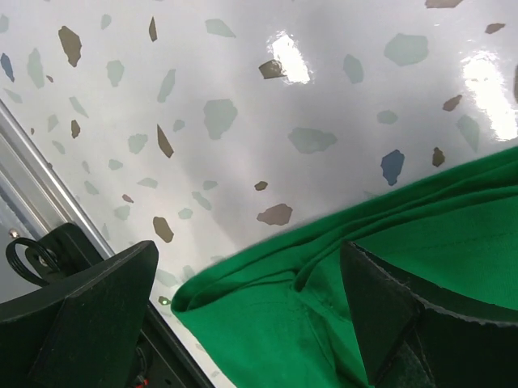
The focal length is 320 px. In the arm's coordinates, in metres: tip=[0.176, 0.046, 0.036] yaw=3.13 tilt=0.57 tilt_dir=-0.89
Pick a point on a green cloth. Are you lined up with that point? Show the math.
Green cloth: pixel (267, 311)
Going straight down, the gripper lands at: (267, 223)
Gap right in the image ≈ 0.003 m
Gap up in the image ≈ -0.059 m
Image right, in the arm's axes = (cos(yaw), sin(yaw)) = (cos(3.13), sin(3.13)) = (-1.000, 0.012)
Image up, in the arm's axes = (-sin(yaw), cos(yaw)) = (-0.012, -1.000)
Move = gap right × image right + gap up × image up = 0.003 × (-1.000, 0.012) + (-0.059) × (-0.012, -1.000) = (-0.002, 0.059) m
Goal = tip + move = (0.176, 0.046) + (-0.002, 0.059) = (0.174, 0.105) m
Length of the move = √((-0.002)² + 0.059²) = 0.059 m
Lined up (within 0.02 m)? 0.059 ≥ 0.02, so no
